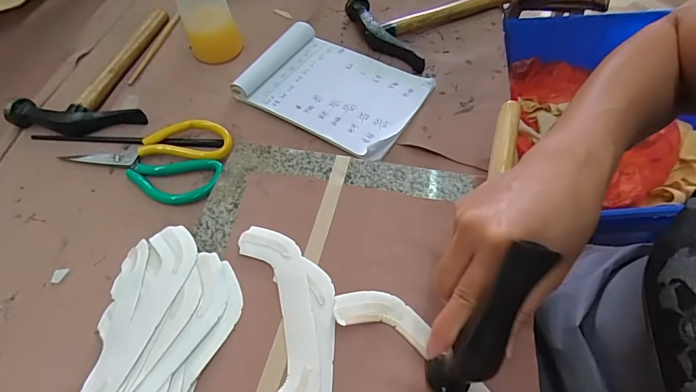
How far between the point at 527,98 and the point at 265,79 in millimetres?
629

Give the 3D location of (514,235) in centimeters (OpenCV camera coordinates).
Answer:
(8.9, 2.1, 21.7)

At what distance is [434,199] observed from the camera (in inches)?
14.93

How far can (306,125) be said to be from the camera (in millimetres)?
460

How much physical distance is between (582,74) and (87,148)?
100.1 cm

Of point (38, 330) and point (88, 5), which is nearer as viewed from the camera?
point (38, 330)

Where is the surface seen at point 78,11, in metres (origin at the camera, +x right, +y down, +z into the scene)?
(-0.384, -0.263, 0.580)

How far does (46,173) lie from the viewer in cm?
44.5

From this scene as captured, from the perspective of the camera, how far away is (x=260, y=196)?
1.262ft

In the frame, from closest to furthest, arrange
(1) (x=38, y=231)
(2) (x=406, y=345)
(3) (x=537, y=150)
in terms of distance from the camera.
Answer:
(3) (x=537, y=150), (2) (x=406, y=345), (1) (x=38, y=231)

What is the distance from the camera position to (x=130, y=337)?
299 millimetres

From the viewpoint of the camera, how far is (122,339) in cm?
30.0

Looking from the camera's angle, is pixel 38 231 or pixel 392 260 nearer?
pixel 392 260

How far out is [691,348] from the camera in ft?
0.64

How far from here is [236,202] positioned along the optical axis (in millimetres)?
387

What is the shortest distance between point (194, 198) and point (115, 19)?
0.37m

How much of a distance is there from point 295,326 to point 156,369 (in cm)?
10.0

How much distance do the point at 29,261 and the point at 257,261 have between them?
0.748 ft

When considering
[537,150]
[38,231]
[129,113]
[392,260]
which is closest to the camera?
[537,150]

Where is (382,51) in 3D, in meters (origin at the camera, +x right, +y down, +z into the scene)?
(0.045, -0.188, 0.528)

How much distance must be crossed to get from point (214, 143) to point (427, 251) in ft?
0.87

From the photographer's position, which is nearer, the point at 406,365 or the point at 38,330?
the point at 406,365

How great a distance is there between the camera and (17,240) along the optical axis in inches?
15.76
